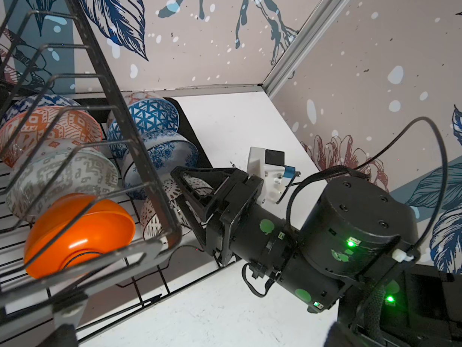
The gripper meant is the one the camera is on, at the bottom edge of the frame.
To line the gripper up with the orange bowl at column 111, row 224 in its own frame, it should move 98 mm left and 77 mm down.
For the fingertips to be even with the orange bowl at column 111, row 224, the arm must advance 185 mm.
